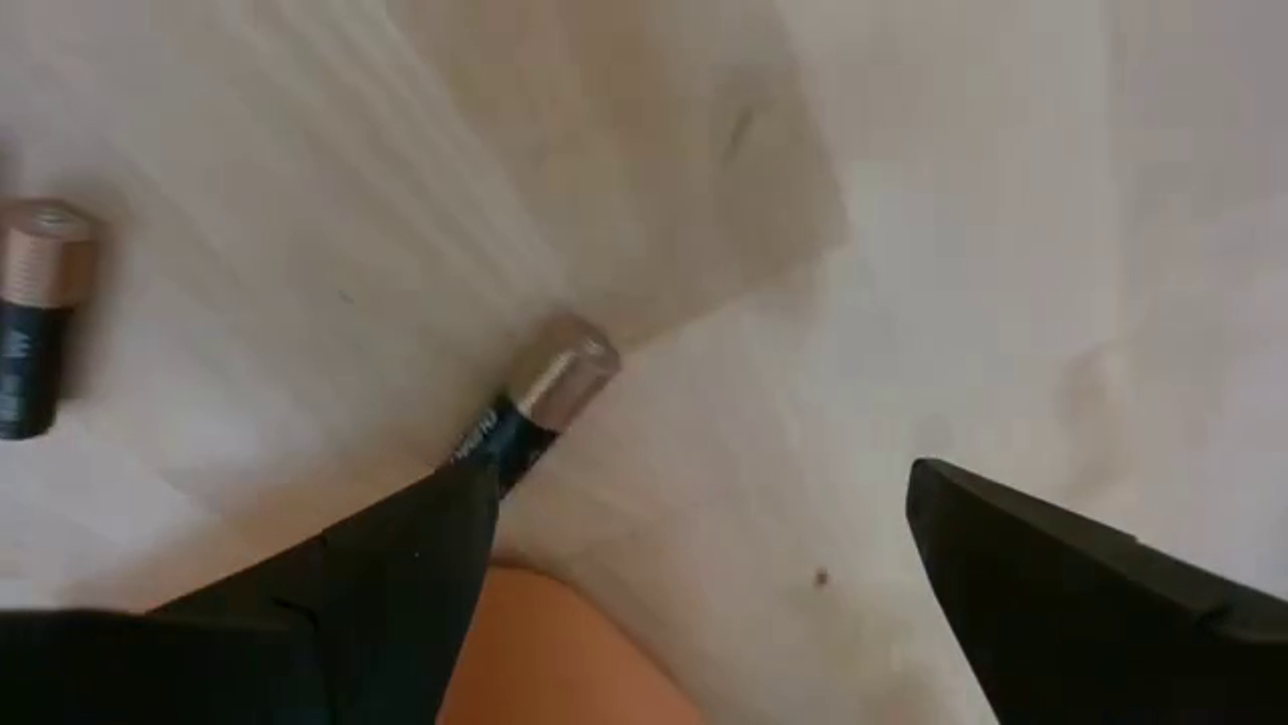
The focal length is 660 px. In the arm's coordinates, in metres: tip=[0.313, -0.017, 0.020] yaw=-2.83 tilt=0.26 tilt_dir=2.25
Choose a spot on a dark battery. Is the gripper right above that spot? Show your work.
Dark battery: pixel (538, 399)
Spot straight below the gripper: (689, 387)
Offset right in the picture: about -0.029 m
Offset up in the picture: about 0.006 m
Picture right, in the arm's axes = (cos(yaw), sin(yaw)) = (cos(-2.83), sin(-2.83)) = (-0.952, -0.307)
Picture up, in the arm's axes = (-sin(yaw), cos(yaw)) = (0.307, -0.952)
Move = offset right * picture right + offset up * picture up = -0.029 * (-0.952, -0.307) + 0.006 * (0.307, -0.952) = (0.029, 0.003) m
New position = tip + move = (0.313, -0.017) + (0.029, 0.003) = (0.342, -0.014) m
Distance to move = sqrt(0.029^2 + 0.003^2) = 0.029 m
Lined up (within 0.02 m)? 0.029 >= 0.02, so no
